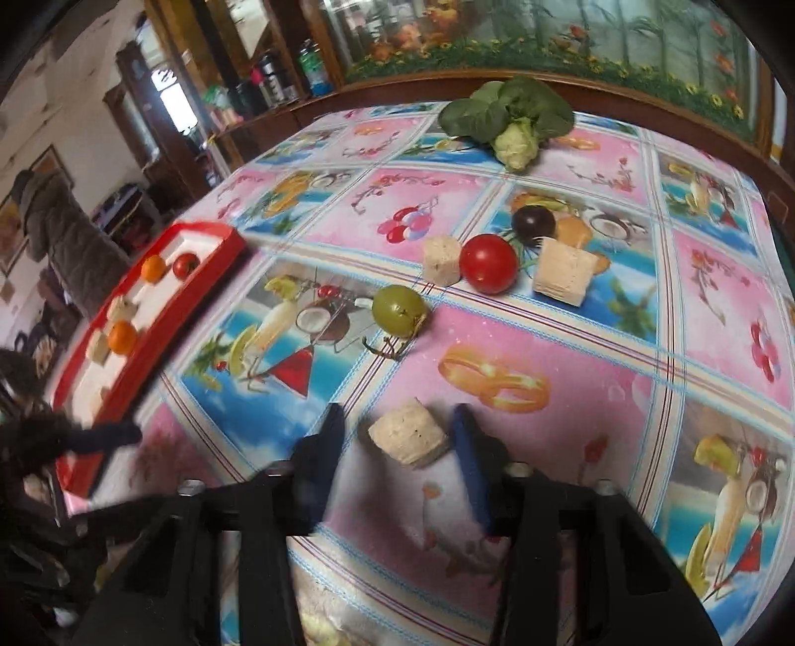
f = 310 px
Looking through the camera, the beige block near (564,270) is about 5.1 inches away.
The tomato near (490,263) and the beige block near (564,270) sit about 1.5 inches from each other.
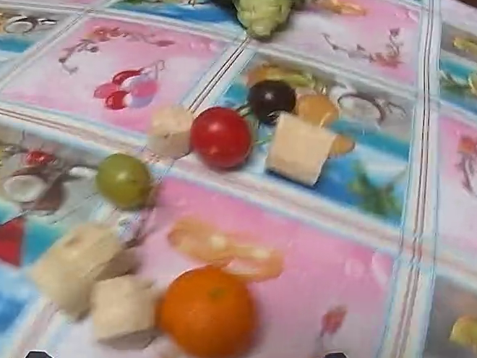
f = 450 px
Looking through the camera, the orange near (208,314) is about 6.1 inches away.
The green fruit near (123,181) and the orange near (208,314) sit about 3.1 inches from each other.
